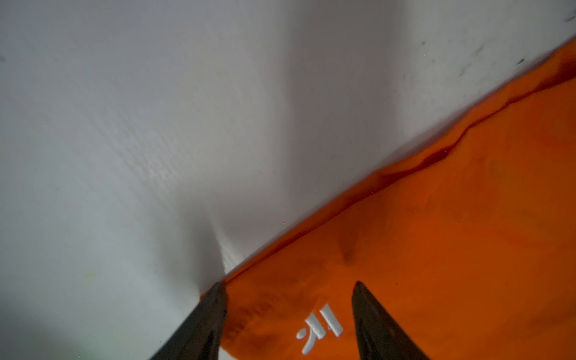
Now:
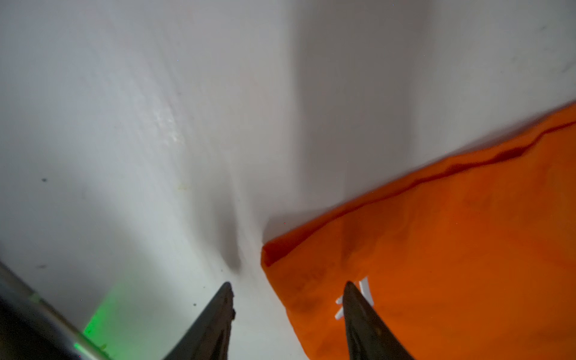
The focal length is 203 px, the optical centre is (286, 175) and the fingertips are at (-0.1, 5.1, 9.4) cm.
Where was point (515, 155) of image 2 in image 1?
[442, 156]
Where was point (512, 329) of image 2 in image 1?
[505, 323]
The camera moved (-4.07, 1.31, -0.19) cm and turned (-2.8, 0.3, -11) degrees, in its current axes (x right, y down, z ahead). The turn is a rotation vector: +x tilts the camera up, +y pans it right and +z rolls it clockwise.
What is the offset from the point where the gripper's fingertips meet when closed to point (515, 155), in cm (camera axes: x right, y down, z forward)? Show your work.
In image 1: (442, 156)
Lens distortion: small
With the camera's turn undone = (442, 156) rotated by (2.8, -0.3, 11) degrees = (442, 176)
Shift in x = 442 - 515 = -73 px
Pixels from centre = 442 - 286 = 156 px
Depth = (focal length * move right - pixels from centre * move ahead) / shift = (203 * (-4.07) - 156 * (-0.19)) / (-73) = (-826.21 - (-29.64)) / (-73) = -796.57 / (-73) = 10.9 cm
Right of the camera = (x - centre x) * depth / focal length = (515 - 286) * 10.9 / 203 = 12.3 cm
Down from the camera = (y - centre y) * depth / focal length = (155 - 175) * 10.9 / 203 = -1.1 cm
Offset = (right, down, depth) - fingertips = (12.3, -1.1, 10.9) - (-0.1, 5.1, 9.4) = (12.4, -6.2, 1.5) cm
Would closing now pinch that exact spot? no
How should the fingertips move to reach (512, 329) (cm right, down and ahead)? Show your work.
In image 1: (505, 323)
Lens distortion: small
With the camera's turn undone = (505, 323) rotated by (2.8, -0.3, 11) degrees = (465, 344)
Shift in x = 465 - 512 = -47 px
Pixels from centre = 465 - 286 = 179 px
Depth = (focal length * move right - pixels from centre * move ahead) / shift = (203 * (-4.07) - 179 * (-0.19)) / (-47) = (-826.21 - (-34.01)) / (-47) = -792.2 / (-47) = 16.9 cm
Right of the camera ≈ 18.9 cm
Down from the camera ≈ 12.0 cm
Offset = (right, down, depth) - fingertips = (18.9, 12.0, 16.9) - (-0.1, 5.1, 9.4) = (19.0, 6.9, 7.5) cm
Would closing now pinch that exact spot? no
